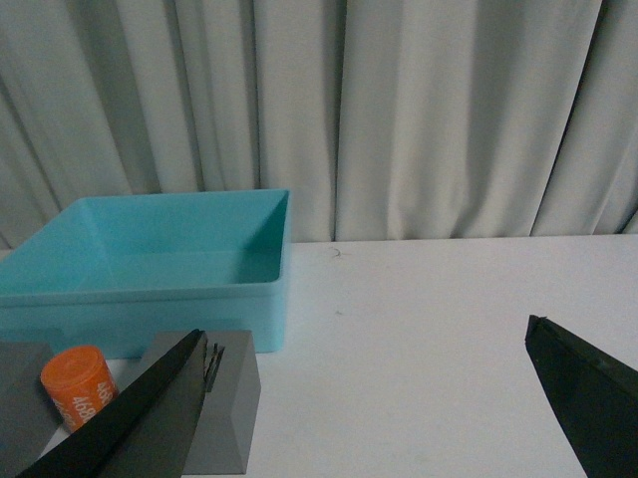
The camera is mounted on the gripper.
How far should the hand move laterally to line up with the square-recess cube?
=> Left by 7.3cm
How far past the fingertips, in the pointing direction, is the square-recess cube?
=> Approx. 10.8cm
pointing at the cylinder: required horizontal and vertical move
=> Left by 20.1cm / down by 18.7cm
wrist cam says up or down from the gripper axis for the square-recess cube?
=> Down
how far is the cylinder in front of gripper along the direction its pointing
=> Approx. 13.8cm
